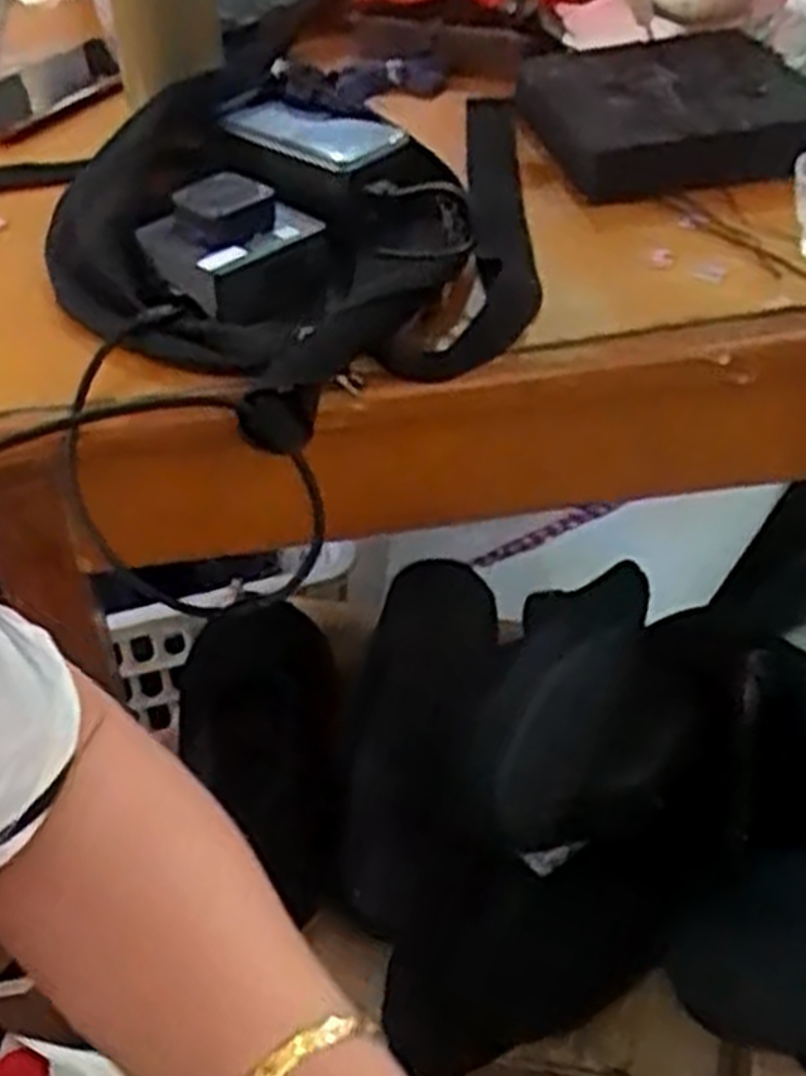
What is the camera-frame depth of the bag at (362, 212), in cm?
61.8
